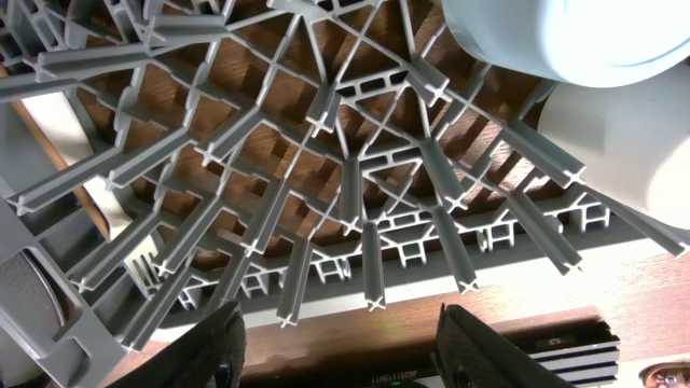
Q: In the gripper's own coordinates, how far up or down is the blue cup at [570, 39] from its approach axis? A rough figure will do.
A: 70 millimetres up
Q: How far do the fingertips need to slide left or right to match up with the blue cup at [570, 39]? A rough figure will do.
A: 67 millimetres to the right
